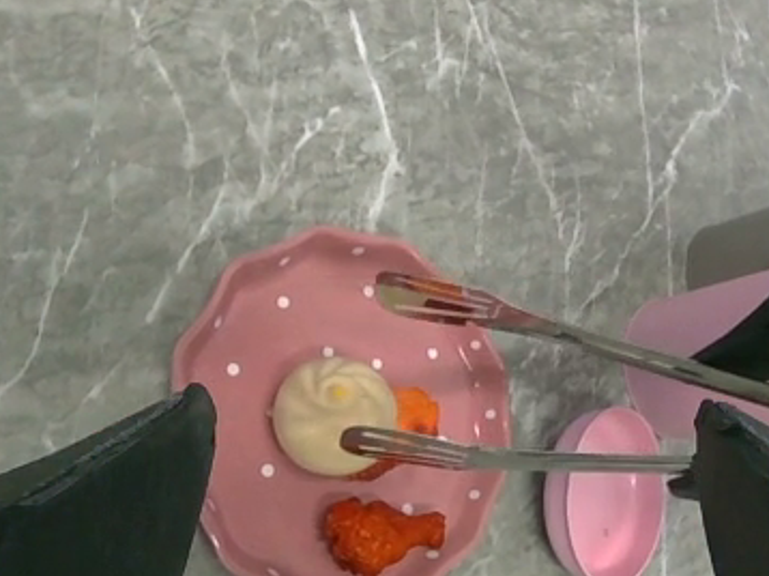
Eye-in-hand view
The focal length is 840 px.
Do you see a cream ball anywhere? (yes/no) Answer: yes
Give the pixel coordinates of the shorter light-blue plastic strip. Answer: I can't see the shorter light-blue plastic strip here.
